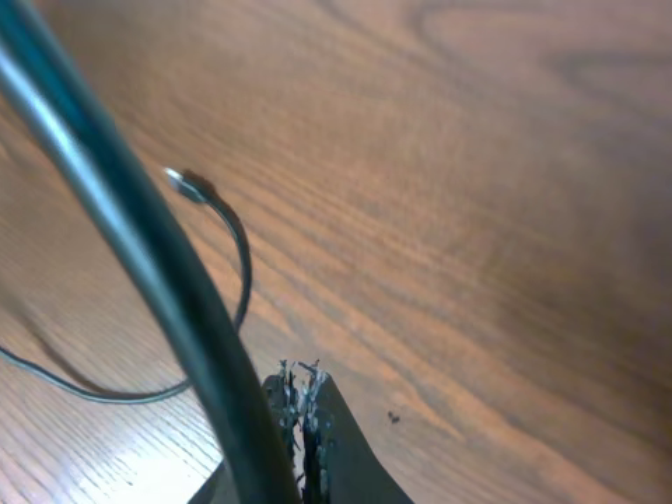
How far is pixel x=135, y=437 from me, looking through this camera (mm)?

259 millimeters

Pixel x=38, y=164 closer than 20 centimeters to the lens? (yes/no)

no

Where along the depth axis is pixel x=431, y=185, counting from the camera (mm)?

296 millimeters

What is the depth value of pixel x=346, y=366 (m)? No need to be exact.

0.27 meters

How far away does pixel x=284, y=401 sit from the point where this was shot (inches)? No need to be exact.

3 inches

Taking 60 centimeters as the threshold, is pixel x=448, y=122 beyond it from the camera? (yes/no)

no

